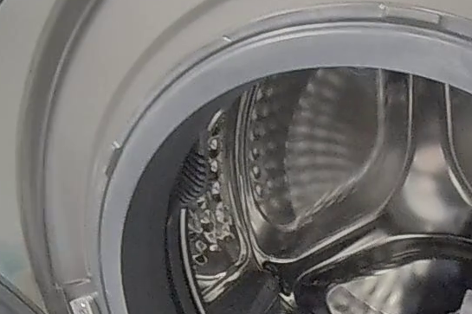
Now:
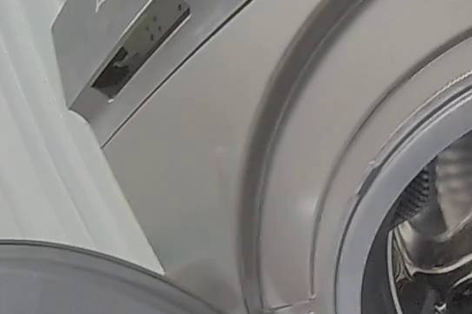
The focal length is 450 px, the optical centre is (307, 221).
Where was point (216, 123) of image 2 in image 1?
[1, 95]
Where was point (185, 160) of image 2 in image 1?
out of view
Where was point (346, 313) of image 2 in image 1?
[112, 292]
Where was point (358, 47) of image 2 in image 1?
[107, 22]
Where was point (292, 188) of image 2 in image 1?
[64, 163]
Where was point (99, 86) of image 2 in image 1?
out of view
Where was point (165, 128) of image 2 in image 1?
out of view
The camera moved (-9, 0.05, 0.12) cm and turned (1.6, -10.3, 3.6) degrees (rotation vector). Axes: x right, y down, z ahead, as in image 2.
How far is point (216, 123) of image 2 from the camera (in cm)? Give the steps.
In image 1: (1, 95)
Lens distortion: too large to triangulate
Depth by eye ≈ 26.9 cm
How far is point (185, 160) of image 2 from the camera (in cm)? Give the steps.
In image 1: out of view, so can't triangulate
Depth by eye ≈ 29.6 cm
